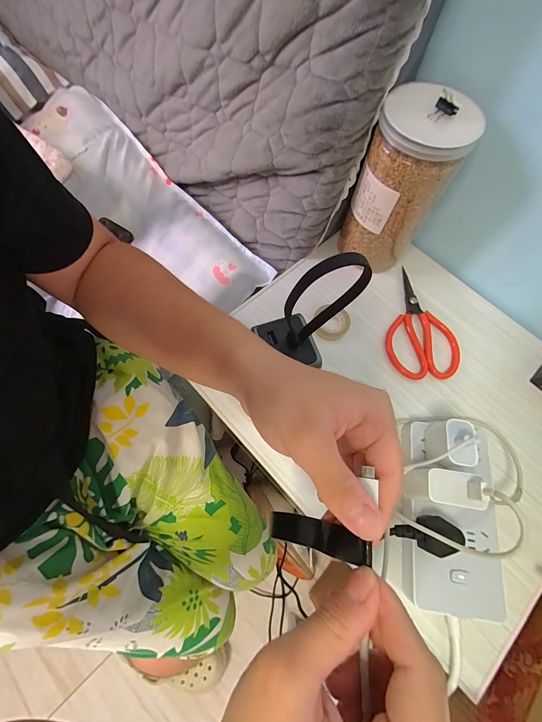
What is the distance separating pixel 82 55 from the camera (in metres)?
0.56

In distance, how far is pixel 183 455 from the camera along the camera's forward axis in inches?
16.17

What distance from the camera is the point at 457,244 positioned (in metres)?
0.43

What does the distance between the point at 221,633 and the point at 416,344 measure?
51.0cm

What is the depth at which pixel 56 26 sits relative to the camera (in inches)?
22.58

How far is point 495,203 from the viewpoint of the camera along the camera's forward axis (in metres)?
0.38

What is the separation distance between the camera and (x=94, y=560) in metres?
0.37

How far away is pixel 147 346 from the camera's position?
0.808ft

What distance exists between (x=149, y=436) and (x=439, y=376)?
14.68 inches

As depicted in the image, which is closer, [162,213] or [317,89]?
[317,89]

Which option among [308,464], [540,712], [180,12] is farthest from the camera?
[180,12]

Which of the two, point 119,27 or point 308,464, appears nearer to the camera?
point 308,464

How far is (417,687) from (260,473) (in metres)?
0.79

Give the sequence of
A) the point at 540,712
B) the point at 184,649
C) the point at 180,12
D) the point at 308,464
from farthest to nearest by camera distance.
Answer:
the point at 184,649 > the point at 180,12 > the point at 540,712 > the point at 308,464

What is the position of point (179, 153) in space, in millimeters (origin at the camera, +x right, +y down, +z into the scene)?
(-154, -349, 512)

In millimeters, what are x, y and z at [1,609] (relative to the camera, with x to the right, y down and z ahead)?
(-278, 257, 314)

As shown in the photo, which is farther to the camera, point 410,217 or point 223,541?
point 223,541

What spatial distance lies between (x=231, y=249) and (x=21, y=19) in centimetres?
76.7

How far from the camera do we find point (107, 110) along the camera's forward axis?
582 mm

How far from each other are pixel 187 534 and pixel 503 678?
362mm

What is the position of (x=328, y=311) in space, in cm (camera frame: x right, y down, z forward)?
(4.2, -3.6, 22.2)

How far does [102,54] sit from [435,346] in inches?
28.09

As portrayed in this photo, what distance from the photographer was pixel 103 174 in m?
0.53
